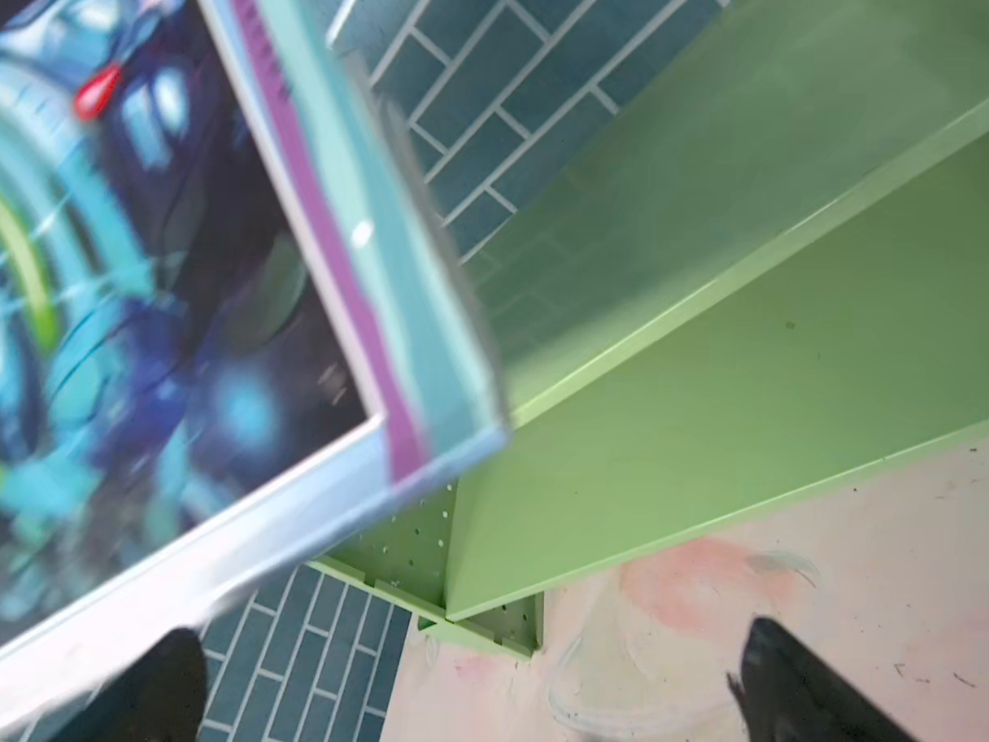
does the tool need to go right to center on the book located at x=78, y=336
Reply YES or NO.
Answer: NO.
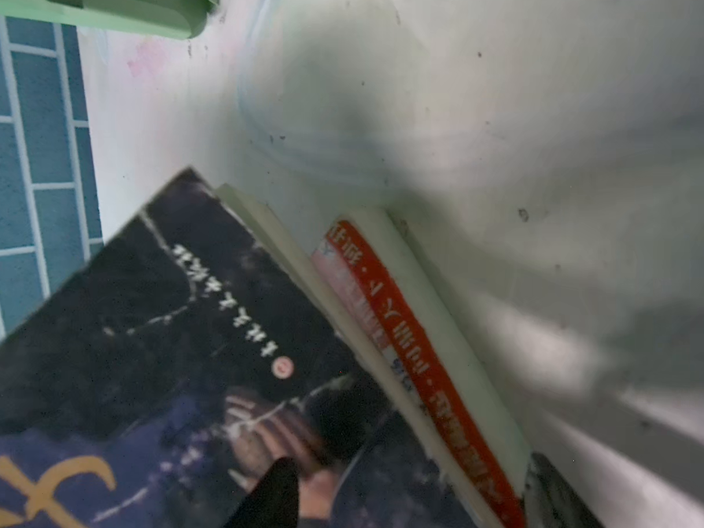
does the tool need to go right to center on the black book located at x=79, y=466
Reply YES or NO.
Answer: NO.
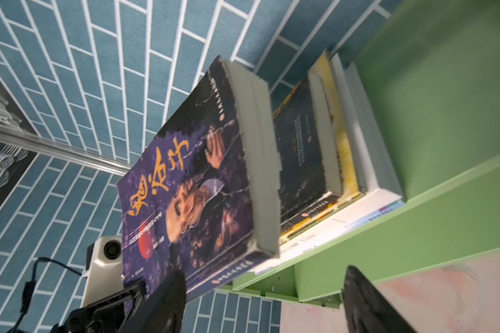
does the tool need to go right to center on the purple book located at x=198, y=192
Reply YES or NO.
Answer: NO.
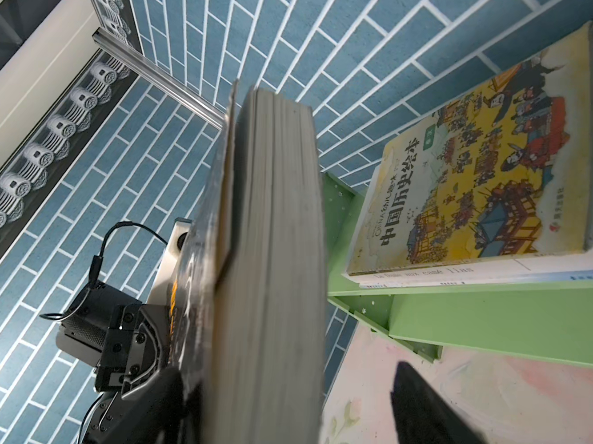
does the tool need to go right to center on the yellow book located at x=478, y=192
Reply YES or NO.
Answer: YES.
